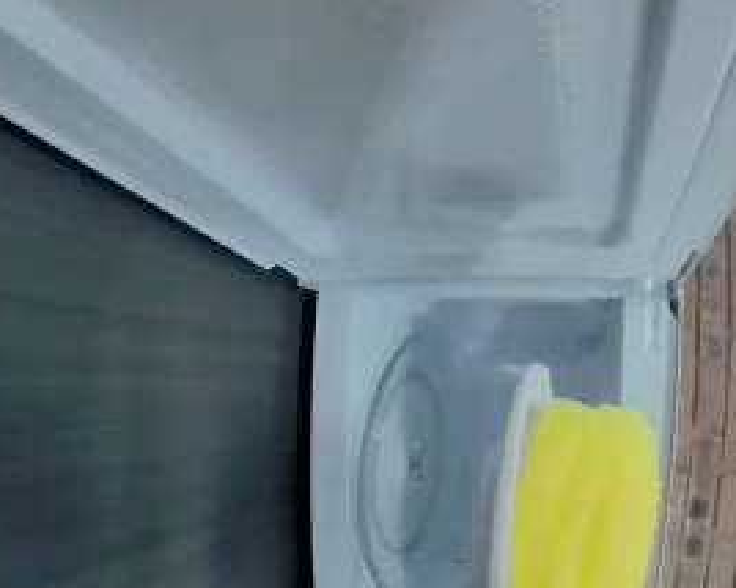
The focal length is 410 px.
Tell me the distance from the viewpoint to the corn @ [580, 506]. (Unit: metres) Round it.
0.10 metres

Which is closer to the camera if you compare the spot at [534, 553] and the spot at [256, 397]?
the spot at [534, 553]

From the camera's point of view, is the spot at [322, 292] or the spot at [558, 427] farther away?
the spot at [322, 292]

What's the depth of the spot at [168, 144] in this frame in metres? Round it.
0.17 metres

